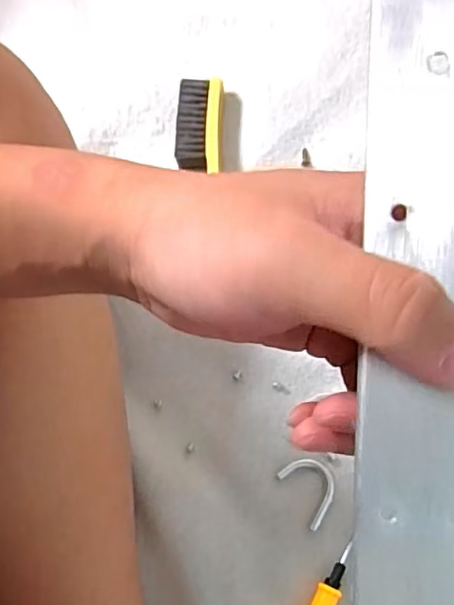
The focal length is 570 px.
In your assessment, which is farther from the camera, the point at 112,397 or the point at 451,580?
the point at 112,397

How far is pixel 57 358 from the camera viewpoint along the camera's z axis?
285mm

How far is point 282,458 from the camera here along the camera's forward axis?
1.184 ft

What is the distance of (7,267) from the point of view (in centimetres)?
20.5

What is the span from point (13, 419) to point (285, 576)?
0.621 ft

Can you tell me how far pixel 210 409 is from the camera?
0.374 meters

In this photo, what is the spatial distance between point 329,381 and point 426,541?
0.247m

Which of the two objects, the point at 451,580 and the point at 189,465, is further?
the point at 189,465

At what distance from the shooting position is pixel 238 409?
374 millimetres

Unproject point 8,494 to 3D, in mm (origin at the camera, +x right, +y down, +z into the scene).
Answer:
(-109, 97, 273)

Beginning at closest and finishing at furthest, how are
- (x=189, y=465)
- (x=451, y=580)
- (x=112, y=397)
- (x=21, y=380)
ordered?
(x=451, y=580), (x=21, y=380), (x=112, y=397), (x=189, y=465)

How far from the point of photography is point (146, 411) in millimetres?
376

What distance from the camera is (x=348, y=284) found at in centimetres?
13.0

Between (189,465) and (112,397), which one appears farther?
(189,465)

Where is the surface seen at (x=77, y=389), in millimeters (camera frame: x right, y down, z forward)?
(-77, 47, 292)

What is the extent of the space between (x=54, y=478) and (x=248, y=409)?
14.0 centimetres

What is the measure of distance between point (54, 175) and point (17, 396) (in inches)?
5.18

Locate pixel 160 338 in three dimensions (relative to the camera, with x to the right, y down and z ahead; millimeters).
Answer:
(-46, 28, 396)

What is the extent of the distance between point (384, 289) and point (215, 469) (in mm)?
260

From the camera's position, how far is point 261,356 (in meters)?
0.383

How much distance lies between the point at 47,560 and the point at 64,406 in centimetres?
7.9

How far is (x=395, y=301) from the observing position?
0.125 metres

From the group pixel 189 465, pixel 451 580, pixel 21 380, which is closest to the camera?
pixel 451 580
